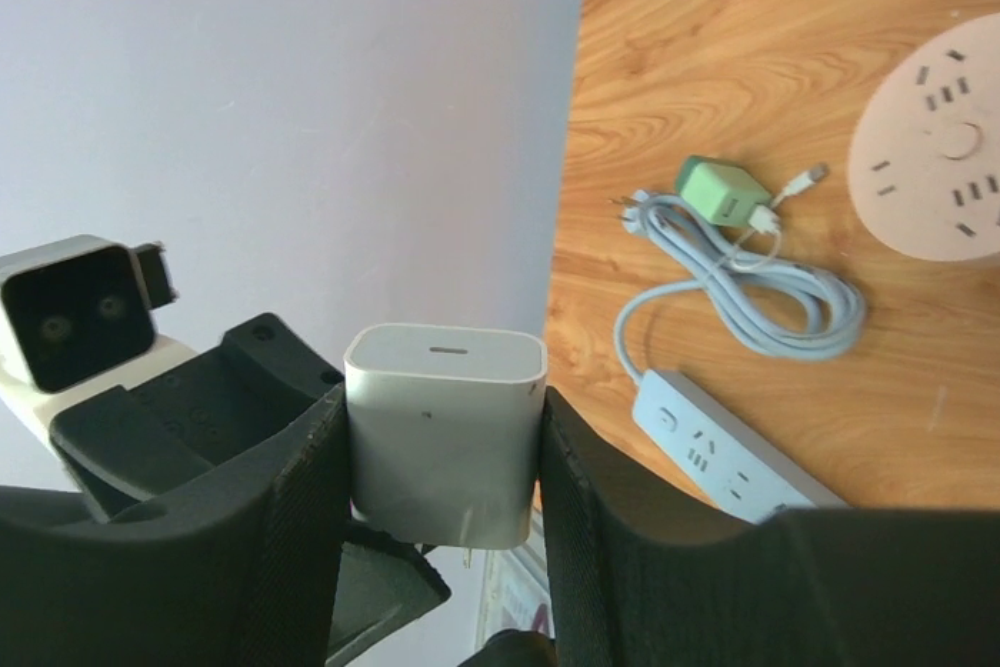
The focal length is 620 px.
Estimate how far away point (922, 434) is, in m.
0.289
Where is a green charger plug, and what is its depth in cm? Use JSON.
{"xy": [720, 189], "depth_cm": 36.5}
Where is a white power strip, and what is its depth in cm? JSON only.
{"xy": [753, 482], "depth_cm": 34.6}
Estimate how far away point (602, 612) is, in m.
0.075
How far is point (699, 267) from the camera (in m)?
0.385
